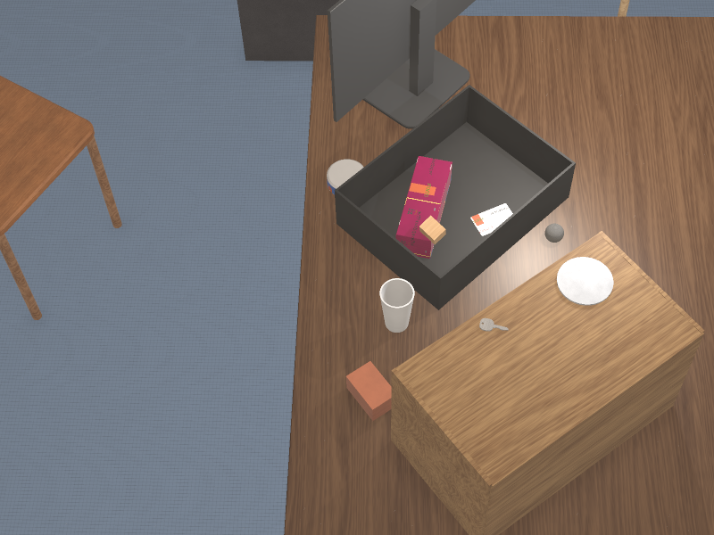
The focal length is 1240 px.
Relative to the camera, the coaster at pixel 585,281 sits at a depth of 2.20 m.
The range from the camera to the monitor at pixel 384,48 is 2.60 m.
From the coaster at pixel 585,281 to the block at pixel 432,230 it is 0.40 m.
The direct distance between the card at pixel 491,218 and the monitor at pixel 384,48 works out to 0.42 m.
